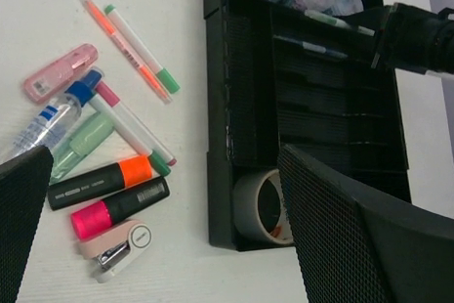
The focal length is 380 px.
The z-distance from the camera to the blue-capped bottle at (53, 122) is 0.346 m.
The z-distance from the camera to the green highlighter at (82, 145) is 0.372 m.
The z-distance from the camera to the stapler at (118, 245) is 0.359 m.
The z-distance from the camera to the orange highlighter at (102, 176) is 0.372 m.
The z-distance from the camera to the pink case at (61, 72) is 0.374 m.
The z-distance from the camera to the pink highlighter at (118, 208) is 0.371 m.
